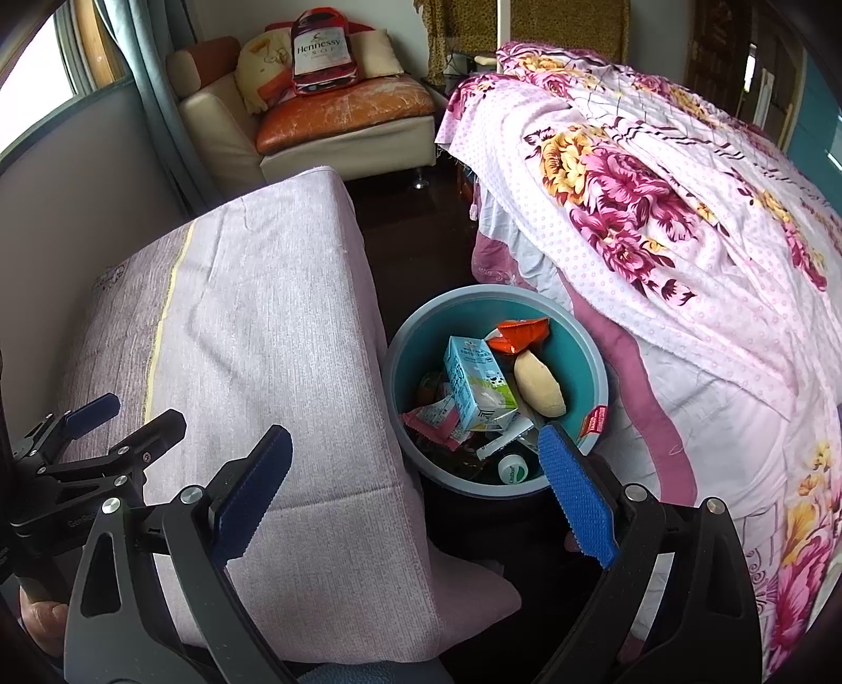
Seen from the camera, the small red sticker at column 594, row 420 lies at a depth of 0.274 metres.
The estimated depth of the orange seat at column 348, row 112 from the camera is 0.895 metres.
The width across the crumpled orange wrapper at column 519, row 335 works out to 0.039 metres.
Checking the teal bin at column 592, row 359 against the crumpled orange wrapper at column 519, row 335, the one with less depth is the teal bin.
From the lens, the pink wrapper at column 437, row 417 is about 0.339 metres away.
